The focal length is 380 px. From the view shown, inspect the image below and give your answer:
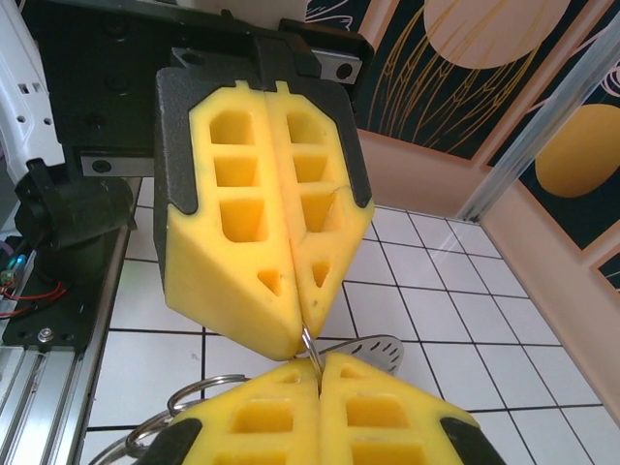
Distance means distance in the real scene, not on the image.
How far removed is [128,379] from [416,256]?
19.58 inches

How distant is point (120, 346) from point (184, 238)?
372mm

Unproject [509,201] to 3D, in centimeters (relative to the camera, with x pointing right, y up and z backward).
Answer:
(44.2, 7.9, -84.4)

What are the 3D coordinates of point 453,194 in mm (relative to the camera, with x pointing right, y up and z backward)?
(332, 98, -880)

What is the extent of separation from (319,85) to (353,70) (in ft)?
0.124

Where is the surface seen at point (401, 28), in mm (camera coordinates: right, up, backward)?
(147, 333, -608)

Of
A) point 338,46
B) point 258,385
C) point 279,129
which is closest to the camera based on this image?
point 258,385

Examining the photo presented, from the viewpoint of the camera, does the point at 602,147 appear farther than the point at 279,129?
Yes

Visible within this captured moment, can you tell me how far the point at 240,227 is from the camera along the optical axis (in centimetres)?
9.1

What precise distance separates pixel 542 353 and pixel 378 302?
0.976 feet

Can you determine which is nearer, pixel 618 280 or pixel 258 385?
pixel 258 385

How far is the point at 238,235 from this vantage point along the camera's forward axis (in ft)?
0.303

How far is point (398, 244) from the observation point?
0.693 meters

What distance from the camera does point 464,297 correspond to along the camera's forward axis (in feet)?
2.137

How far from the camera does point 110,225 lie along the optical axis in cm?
36.3

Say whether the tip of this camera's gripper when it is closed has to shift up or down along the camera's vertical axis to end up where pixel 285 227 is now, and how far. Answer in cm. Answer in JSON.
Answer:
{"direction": "up", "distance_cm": 3.7}

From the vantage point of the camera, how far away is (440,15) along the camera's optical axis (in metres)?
0.603

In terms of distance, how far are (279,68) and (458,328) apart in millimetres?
574

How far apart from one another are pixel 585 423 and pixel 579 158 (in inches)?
18.10

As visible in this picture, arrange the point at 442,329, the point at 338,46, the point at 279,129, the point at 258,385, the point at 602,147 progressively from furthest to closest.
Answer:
1. the point at 602,147
2. the point at 442,329
3. the point at 338,46
4. the point at 279,129
5. the point at 258,385

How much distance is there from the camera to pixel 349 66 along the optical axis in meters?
0.137

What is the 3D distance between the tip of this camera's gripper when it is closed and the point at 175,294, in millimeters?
40

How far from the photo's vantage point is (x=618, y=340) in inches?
24.01

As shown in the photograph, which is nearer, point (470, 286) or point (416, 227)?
point (470, 286)

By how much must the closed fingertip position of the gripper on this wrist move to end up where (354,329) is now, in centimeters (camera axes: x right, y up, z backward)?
(5.8, -9.1, -42.3)

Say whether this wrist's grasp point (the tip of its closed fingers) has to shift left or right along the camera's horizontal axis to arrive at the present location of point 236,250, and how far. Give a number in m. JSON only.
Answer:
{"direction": "left", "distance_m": 0.017}

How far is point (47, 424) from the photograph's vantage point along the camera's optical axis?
323 millimetres
